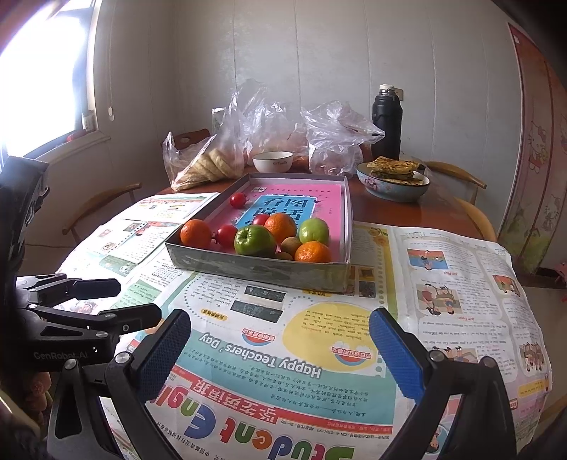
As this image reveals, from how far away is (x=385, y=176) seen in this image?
414 mm

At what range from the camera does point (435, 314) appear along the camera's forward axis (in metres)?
0.182

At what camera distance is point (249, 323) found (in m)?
0.198

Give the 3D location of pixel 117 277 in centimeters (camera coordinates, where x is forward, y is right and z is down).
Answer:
(25.4, -24.3, 4.5)

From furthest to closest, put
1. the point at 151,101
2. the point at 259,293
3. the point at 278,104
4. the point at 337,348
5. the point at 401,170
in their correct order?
the point at 151,101 > the point at 278,104 > the point at 401,170 > the point at 259,293 > the point at 337,348

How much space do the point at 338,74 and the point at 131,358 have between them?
1.326m

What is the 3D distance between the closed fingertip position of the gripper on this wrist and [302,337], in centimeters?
7.0

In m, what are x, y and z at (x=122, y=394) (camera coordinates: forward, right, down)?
(0.041, -0.048, 0.045)

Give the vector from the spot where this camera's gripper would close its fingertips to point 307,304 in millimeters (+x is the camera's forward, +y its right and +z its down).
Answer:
(85, 25, 21)

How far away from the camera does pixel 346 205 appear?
0.359 meters

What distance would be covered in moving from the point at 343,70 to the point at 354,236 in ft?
3.636

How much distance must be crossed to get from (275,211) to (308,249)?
16.3 centimetres

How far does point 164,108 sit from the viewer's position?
1.072 meters

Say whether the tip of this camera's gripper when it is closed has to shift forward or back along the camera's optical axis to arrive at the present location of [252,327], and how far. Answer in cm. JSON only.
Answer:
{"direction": "forward", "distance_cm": 6.4}

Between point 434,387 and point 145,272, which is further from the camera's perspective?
point 145,272

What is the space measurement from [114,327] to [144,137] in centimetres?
136.1

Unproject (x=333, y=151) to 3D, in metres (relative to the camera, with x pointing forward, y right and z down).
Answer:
(0.480, 0.127, -0.233)

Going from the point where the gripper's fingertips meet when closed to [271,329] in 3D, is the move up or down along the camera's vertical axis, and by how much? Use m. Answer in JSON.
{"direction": "down", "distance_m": 0.039}

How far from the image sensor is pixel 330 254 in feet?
0.712

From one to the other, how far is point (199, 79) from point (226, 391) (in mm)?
1601

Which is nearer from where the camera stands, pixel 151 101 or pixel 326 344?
pixel 326 344

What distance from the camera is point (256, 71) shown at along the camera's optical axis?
966mm

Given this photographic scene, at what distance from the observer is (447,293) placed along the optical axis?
0.203 m

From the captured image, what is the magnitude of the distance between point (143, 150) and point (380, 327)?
142.5 cm

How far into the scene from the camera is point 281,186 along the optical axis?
47.2 cm

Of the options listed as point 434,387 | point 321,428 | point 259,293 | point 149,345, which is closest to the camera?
point 434,387

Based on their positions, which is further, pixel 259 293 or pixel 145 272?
pixel 145 272
